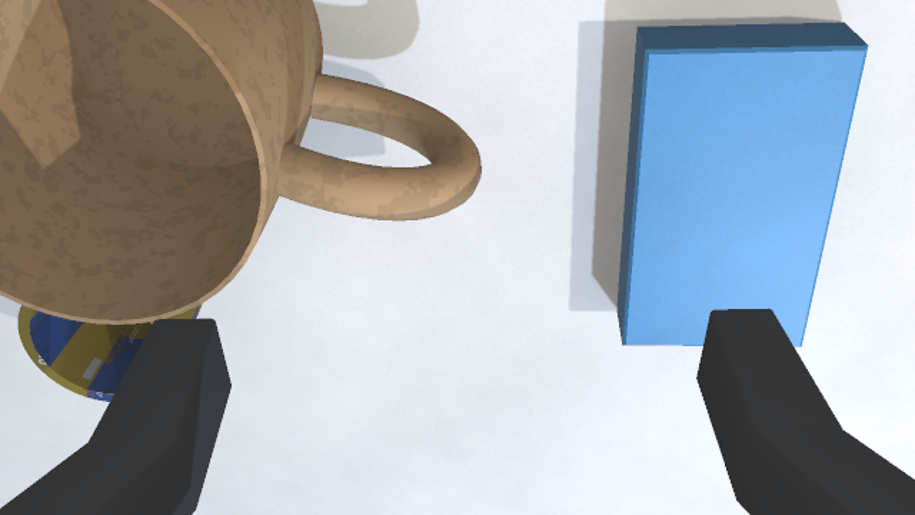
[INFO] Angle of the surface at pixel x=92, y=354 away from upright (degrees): 3
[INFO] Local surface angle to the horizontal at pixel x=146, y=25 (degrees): 0
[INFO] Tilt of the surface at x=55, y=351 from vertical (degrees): 2
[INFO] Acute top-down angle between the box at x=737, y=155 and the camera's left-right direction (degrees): 88
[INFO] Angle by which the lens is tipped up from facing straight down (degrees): 33
